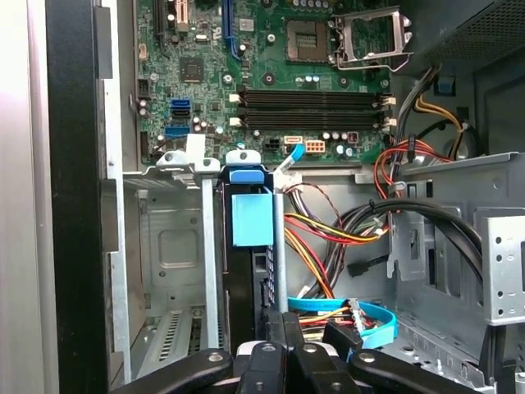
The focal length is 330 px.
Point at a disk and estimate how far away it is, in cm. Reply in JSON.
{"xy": [244, 286], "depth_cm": 16.4}
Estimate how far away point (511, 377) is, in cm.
17.3
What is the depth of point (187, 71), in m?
0.291
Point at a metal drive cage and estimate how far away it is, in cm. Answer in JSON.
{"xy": [163, 247], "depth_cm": 30.2}
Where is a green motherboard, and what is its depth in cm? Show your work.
Pixel: (271, 73)
Edge pixels: (138, 82), (389, 82)
Size in pixels = 389 - 138 = 251 px
Actual size ≈ 23.8 cm
Depth = focal length × actual size / size in pixels = 330 × 23.8 / 251 = 31.3 cm
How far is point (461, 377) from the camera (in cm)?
19.5
